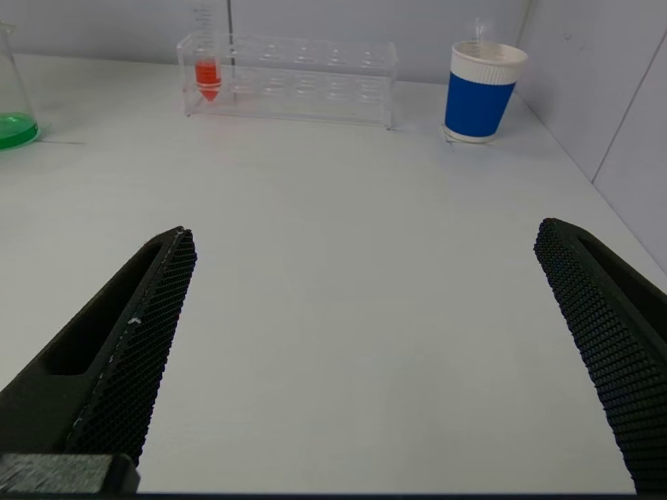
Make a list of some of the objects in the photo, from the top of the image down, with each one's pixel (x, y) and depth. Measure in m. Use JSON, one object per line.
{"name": "clear plastic tube", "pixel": [479, 29], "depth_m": 0.607}
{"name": "blue white paper cup", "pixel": [482, 82], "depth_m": 0.455}
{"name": "clear plastic tube", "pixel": [208, 82], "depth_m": 0.504}

